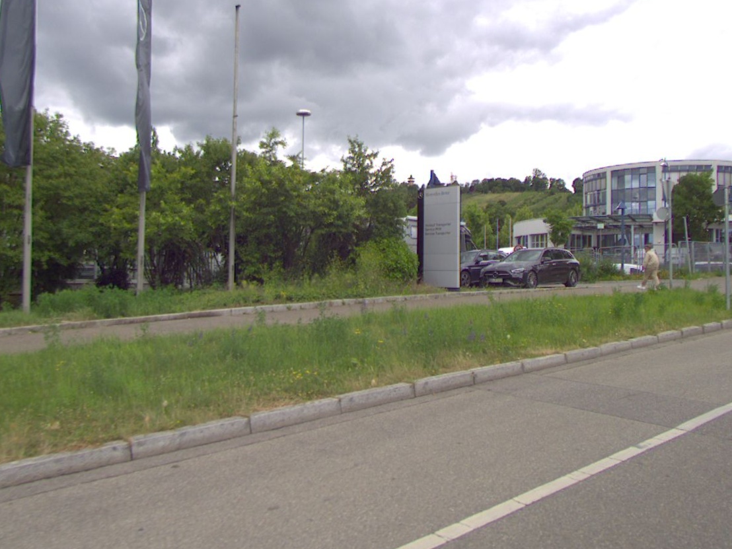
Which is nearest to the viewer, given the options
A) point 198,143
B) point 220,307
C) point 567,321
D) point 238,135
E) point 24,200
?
point 567,321

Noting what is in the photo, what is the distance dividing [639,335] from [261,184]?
9.10 metres

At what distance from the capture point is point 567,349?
9.30 m

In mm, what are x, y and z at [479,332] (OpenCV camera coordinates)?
(1545, 757, 9230)

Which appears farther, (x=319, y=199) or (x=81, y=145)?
(x=81, y=145)

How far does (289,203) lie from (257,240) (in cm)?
219

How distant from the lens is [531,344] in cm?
921

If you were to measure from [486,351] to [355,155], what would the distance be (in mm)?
12435

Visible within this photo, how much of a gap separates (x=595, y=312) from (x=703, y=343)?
2673 mm

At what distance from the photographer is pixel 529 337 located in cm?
949

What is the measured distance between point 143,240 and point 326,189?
4.81 m

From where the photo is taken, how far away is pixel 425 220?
68.7 ft

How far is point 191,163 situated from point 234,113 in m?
3.31

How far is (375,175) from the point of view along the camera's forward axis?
19.7 metres

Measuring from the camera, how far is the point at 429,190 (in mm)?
20975

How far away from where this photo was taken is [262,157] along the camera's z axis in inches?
760

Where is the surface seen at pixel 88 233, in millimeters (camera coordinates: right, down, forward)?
(-7329, -1035, 16732)

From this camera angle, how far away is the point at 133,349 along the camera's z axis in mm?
7380

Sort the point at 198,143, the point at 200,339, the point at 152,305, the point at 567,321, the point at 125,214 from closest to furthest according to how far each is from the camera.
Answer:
the point at 200,339, the point at 567,321, the point at 152,305, the point at 125,214, the point at 198,143

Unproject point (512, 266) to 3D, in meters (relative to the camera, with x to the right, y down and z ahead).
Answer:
(4.88, -0.27, 22.54)

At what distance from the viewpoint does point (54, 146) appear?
16017mm

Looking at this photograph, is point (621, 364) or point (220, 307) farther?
point (220, 307)

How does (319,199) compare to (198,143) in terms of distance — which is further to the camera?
(198,143)
